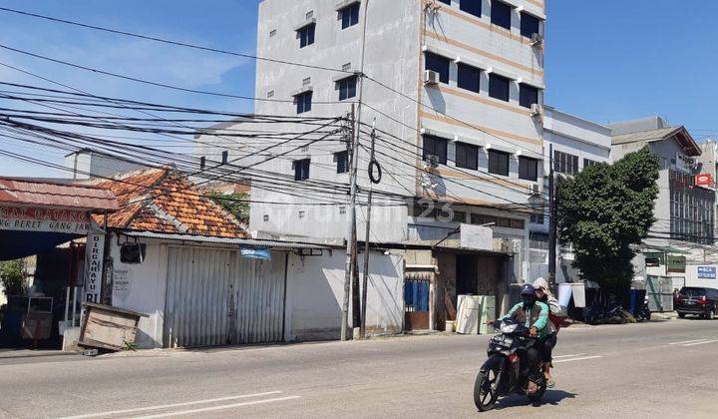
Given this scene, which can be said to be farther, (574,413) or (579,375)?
(579,375)

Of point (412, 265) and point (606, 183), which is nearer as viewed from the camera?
point (412, 265)

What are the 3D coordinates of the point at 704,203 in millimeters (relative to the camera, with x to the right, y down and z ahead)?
(29245, -549, 56469)

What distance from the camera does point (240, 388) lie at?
32.6ft

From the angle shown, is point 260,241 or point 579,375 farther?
point 260,241

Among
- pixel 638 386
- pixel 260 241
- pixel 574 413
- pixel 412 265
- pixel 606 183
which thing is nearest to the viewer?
pixel 574 413

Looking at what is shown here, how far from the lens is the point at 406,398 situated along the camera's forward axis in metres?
9.22

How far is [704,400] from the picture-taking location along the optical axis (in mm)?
9734

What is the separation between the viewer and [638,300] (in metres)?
34.0

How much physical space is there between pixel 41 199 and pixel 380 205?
1741 centimetres

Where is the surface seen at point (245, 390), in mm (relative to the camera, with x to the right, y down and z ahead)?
(-1651, 2641, 9734)

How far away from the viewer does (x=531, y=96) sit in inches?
1419

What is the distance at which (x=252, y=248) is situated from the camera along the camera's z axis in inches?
683

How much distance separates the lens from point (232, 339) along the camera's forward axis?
18.1 m

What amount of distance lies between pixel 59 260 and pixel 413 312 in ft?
38.0

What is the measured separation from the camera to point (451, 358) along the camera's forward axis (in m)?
14.5

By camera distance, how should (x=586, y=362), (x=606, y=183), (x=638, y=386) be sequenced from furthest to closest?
(x=606, y=183) > (x=586, y=362) > (x=638, y=386)

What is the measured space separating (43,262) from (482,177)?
20.7 m

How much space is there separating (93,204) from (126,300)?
8.54ft

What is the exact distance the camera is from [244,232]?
2127 cm

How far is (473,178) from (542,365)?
24059 millimetres

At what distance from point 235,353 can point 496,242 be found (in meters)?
14.2

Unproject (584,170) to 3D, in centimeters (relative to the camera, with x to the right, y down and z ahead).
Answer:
(1063, -185, 3139)
